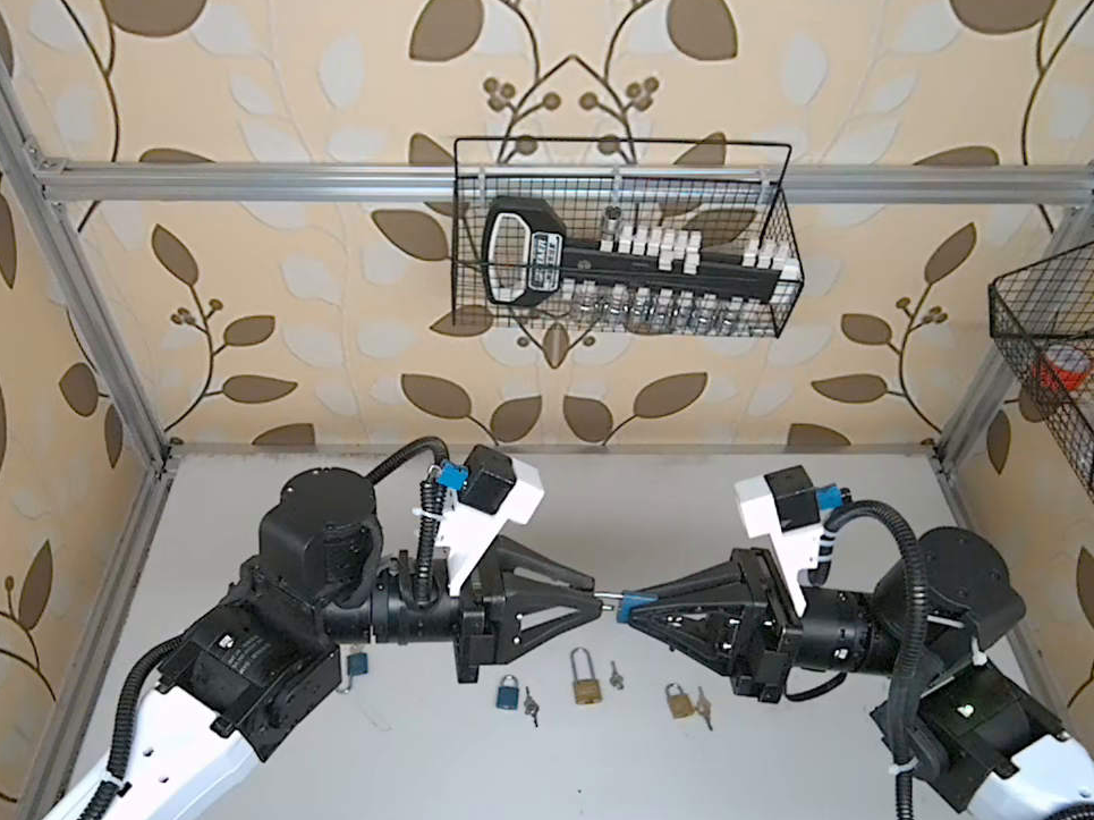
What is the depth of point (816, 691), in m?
0.640
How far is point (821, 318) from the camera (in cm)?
108.4
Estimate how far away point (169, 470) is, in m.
1.250
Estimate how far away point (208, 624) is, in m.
0.500
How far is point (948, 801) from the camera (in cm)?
53.5
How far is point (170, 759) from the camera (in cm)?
45.2
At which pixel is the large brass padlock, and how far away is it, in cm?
(587, 690), 97.2 cm
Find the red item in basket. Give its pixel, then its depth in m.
(1066, 366), 0.893 m
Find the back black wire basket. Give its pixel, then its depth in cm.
(603, 237), 83.2 cm
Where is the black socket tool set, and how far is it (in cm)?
(635, 273), 84.7 cm
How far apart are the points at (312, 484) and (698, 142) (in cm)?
66.5
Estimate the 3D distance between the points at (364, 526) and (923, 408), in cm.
101.3
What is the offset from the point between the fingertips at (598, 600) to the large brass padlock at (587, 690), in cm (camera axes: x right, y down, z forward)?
3.3, 13.5, 39.0
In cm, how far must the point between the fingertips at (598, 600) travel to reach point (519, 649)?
6.6
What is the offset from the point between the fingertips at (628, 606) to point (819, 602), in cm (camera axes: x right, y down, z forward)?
12.5, -0.4, -1.9
